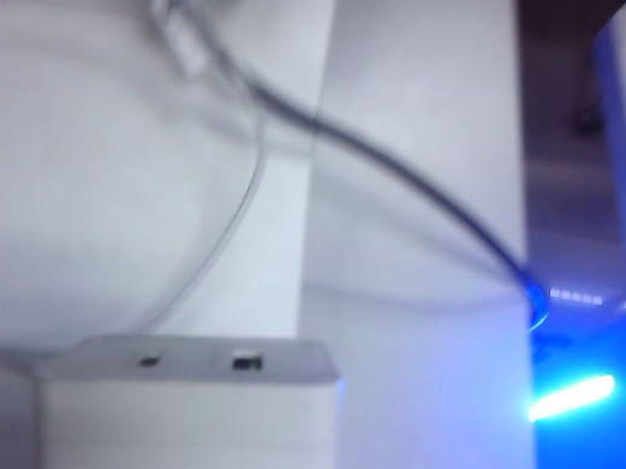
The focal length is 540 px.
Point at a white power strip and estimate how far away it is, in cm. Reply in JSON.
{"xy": [186, 450], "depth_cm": 7.1}
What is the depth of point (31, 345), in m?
0.213
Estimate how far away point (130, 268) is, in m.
0.227
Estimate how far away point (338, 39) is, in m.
0.333
